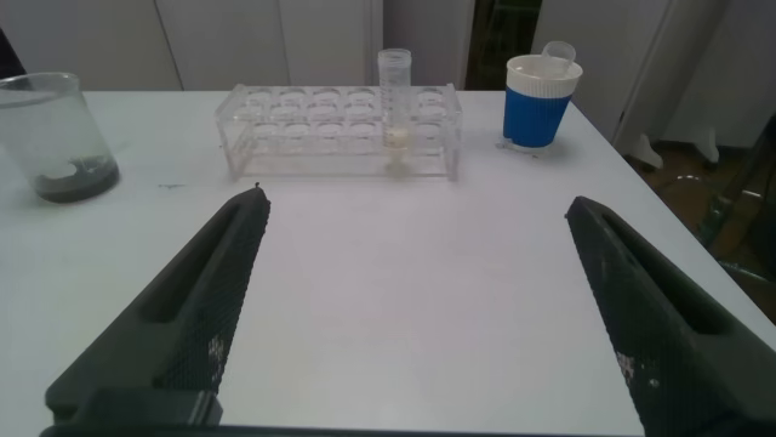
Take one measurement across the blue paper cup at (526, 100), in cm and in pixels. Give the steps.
Actual size ≈ 6.3 cm
Edge pixels: (506, 96), (564, 109)
Size in pixels = √((564 - 506)² + (109 - 96)²) = 59 px
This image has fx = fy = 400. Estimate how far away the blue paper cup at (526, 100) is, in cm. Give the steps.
Distance = focal length × actual size / size in pixels = 400 × 6.3 / 59 = 42.7 cm
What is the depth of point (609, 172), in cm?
42.2
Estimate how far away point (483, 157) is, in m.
0.449
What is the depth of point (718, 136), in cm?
177.5
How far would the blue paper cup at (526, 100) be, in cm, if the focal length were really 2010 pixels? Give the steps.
Distance = focal length × actual size / size in pixels = 2010 × 6.3 / 59 = 214.6 cm
